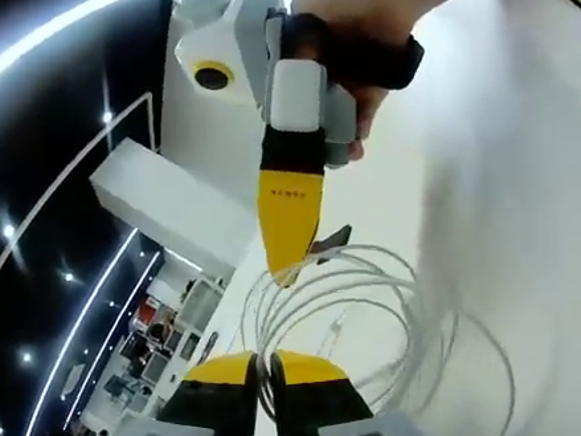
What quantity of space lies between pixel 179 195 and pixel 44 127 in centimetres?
156.8

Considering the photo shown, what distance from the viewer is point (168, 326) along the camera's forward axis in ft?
9.83

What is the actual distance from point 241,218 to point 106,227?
2335 mm

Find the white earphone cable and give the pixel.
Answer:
(391, 320)

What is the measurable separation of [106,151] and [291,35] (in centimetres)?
350.1

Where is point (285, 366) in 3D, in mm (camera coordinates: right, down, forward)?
(-1, 54, 92)

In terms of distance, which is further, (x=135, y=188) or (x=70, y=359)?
(x=70, y=359)

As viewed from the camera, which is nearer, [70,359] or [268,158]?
[268,158]

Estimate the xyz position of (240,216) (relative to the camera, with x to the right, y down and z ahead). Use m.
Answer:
(-0.514, -0.013, 2.841)

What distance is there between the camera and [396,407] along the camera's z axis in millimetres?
92

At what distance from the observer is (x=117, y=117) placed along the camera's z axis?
254.0 centimetres

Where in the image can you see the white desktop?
(564, 233)

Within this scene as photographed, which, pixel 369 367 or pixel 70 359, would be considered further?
pixel 70 359

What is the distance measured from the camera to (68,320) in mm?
3234

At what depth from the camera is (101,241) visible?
354.3 cm

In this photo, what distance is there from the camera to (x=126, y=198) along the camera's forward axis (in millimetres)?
2500

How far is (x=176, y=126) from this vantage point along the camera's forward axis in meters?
3.43

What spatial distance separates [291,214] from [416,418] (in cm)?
9.6

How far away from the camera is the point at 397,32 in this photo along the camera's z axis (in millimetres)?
132
